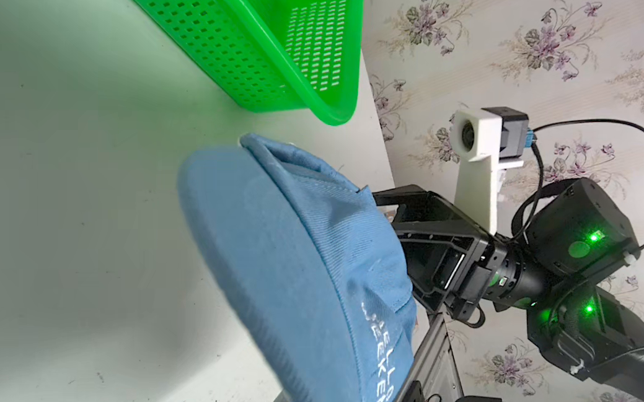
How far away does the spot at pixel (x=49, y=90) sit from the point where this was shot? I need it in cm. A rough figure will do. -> Around 28 centimeters.
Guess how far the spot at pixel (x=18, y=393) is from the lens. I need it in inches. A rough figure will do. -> It's about 9 inches away.
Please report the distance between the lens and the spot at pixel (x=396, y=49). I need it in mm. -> Estimated at 817 millimeters.
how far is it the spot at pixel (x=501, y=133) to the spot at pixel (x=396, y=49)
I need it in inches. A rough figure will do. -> My estimate is 22 inches.
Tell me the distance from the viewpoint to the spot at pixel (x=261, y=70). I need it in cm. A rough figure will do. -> Maybe 36 centimeters.
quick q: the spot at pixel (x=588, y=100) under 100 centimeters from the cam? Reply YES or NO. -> YES
